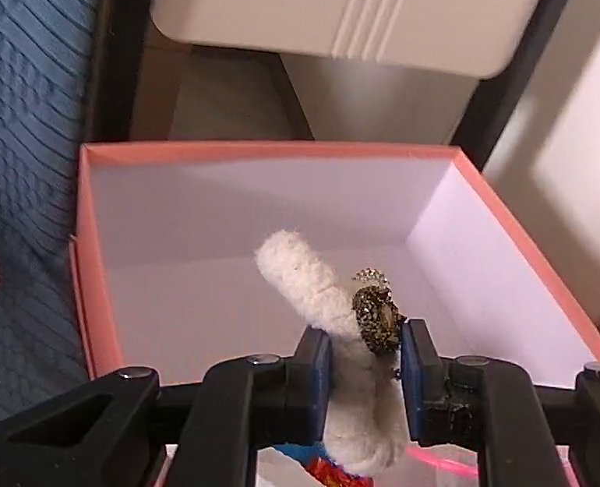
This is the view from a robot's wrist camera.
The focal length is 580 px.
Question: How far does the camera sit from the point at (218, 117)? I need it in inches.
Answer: Estimated at 44.3 inches.

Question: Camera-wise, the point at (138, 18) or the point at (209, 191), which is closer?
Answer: The nearer one is the point at (138, 18).

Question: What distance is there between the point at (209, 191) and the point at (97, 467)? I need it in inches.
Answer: My estimate is 13.4 inches.

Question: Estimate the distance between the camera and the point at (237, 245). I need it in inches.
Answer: I'd say 18.1 inches.

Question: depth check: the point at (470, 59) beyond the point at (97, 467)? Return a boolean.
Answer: True

